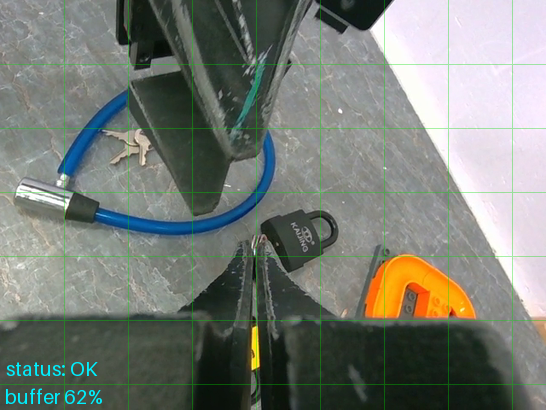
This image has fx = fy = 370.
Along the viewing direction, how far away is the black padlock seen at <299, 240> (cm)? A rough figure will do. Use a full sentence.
Seen from the camera, the black padlock seen at <299, 240> lies at a depth of 37 centimeters.
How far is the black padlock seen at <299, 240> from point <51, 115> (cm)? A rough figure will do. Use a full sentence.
The distance separating the black padlock seen at <299, 240> and point <51, 115> is roughly 26 centimeters.
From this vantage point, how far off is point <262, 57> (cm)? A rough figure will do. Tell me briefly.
In camera coordinates, point <262, 57> has a depth of 12 centimeters.
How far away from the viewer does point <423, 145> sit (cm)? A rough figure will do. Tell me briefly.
The z-distance from the camera to point <423, 145> is 56 centimeters.
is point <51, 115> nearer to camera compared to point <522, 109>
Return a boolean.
true
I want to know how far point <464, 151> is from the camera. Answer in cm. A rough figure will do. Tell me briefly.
The image puts point <464, 151> at a depth of 57 centimeters.
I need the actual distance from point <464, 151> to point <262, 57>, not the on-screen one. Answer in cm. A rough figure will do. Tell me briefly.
Going straight from point <464, 151> to point <262, 57> covers 53 centimeters.
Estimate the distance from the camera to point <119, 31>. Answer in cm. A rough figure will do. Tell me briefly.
The camera is separated from point <119, 31> by 17 centimeters.
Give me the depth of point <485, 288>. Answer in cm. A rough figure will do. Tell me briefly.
Point <485, 288> has a depth from the camera of 51 centimeters.
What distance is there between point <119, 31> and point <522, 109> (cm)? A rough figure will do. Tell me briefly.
distance from point <119, 31> to point <522, 109> is roughly 52 centimeters
